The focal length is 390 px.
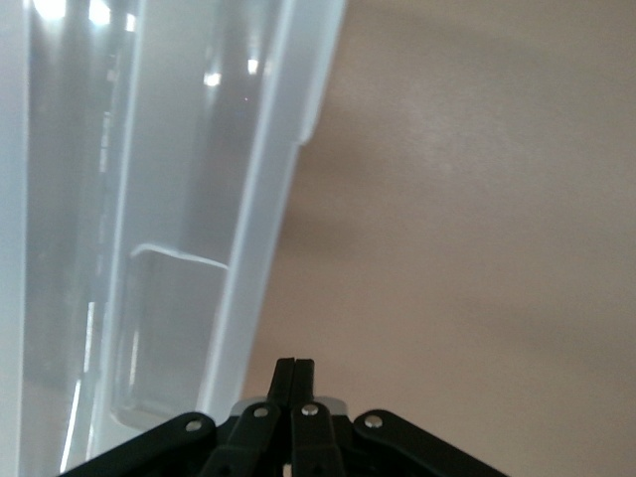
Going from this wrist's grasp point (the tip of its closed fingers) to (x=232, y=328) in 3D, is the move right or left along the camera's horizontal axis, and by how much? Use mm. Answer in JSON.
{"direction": "left", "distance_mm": 46}

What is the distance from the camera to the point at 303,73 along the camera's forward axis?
20.3 centimetres

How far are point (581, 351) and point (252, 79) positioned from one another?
34.8 cm

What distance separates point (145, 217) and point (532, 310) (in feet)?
1.065

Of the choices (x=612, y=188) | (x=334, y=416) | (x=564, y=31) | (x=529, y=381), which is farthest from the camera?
(x=529, y=381)

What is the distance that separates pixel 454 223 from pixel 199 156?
0.205 metres

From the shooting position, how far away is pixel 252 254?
241 millimetres

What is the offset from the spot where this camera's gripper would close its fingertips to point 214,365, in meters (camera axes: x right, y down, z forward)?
(-0.058, 0.021, 0.083)

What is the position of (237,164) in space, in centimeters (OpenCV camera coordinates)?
(-6.3, -5.7, 29.1)

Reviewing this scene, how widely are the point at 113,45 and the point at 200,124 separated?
0.267 feet

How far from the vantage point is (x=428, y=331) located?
1.096 ft

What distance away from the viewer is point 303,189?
0.309 m

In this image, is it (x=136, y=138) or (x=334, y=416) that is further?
(x=136, y=138)

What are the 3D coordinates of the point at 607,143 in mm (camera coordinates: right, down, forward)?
(210, -70, 278)

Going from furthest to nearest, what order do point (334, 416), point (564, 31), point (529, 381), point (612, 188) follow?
point (529, 381) > point (612, 188) > point (564, 31) > point (334, 416)

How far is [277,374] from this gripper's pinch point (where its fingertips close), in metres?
0.022

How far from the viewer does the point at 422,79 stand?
0.910 feet

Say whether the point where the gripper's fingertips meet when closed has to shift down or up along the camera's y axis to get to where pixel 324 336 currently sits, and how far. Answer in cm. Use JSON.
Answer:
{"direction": "down", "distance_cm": 2.7}

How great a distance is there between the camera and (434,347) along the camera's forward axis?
1.108 feet

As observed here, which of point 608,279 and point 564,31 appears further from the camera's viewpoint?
point 608,279

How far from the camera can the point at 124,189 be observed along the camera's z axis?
0.975ft

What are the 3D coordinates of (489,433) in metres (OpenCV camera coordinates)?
(0.158, 0.182, 0.358)

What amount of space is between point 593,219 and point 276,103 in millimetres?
257

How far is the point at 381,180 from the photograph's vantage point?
0.988ft

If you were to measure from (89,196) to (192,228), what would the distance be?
86 mm

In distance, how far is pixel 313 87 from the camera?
0.684ft
